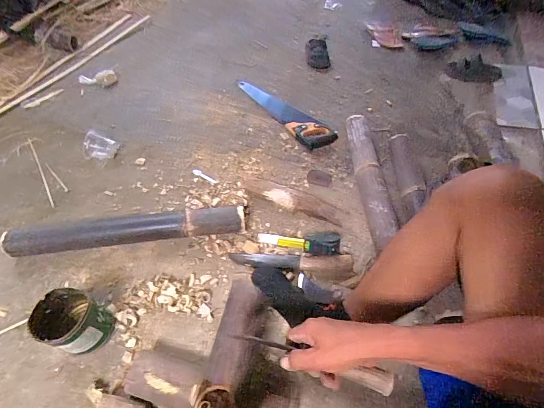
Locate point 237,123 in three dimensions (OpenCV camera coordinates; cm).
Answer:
(-11.0, -25.9, 103.9)

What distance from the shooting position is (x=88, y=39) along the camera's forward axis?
1.307 meters

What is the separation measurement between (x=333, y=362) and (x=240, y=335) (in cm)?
22.3

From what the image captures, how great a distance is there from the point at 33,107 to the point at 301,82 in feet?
2.980

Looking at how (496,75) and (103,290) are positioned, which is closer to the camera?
(103,290)

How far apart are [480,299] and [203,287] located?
53.3 cm

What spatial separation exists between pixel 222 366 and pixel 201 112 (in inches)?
30.97

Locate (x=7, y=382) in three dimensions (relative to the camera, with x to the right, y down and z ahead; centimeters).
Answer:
(-48.9, 33.0, 60.6)

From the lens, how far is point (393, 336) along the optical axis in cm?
38.5

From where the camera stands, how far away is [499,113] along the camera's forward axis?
1.024 metres

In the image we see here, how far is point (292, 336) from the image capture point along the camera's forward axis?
1.479 ft

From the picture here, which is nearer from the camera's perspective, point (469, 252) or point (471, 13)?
point (469, 252)

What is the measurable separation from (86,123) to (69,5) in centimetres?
60.9

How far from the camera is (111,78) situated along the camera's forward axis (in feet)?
3.743

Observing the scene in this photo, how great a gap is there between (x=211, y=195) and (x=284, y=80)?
608mm

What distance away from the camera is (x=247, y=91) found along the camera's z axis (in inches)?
44.64

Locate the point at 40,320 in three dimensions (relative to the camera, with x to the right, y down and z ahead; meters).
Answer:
(-0.408, 0.205, 0.576)

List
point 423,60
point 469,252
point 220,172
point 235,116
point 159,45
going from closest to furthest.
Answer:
point 469,252 → point 220,172 → point 235,116 → point 423,60 → point 159,45

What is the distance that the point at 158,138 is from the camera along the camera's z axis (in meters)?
1.043

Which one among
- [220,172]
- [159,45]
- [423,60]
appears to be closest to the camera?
[220,172]

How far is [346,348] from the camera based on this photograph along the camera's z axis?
0.396 meters

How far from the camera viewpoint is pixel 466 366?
350mm

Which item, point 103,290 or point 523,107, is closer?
point 103,290
